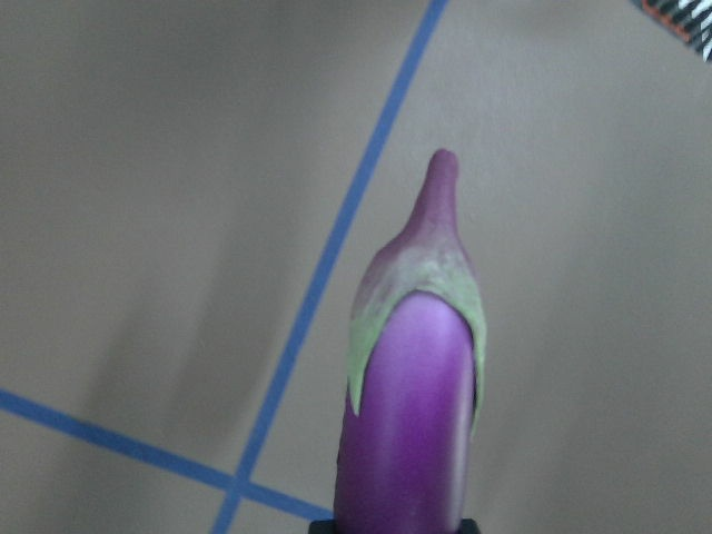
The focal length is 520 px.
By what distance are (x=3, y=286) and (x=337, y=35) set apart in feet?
0.813

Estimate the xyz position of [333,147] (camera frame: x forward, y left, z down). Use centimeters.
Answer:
(33.0, 1.5, -7.8)

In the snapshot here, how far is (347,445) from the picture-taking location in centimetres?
12.9

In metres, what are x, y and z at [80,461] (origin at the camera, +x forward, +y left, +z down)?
(0.296, 0.158, 0.110)

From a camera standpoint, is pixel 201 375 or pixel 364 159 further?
pixel 364 159

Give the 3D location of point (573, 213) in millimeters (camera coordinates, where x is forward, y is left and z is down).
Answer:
(371, -156, -40)

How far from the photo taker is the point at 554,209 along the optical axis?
36.8 centimetres

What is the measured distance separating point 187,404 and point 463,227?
21.0 centimetres

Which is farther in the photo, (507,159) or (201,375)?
(507,159)

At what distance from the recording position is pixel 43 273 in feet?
0.954

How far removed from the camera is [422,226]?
0.140 meters

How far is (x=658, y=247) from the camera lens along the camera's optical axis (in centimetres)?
38.7

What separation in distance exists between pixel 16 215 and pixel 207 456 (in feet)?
0.580

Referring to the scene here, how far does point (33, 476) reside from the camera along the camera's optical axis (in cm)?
29.0

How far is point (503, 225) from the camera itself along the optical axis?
35.8cm

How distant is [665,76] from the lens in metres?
0.388

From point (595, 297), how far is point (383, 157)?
0.186m

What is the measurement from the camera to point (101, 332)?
0.298m

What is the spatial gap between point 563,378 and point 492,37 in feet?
0.803

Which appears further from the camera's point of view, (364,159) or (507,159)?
(507,159)

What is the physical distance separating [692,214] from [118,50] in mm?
416
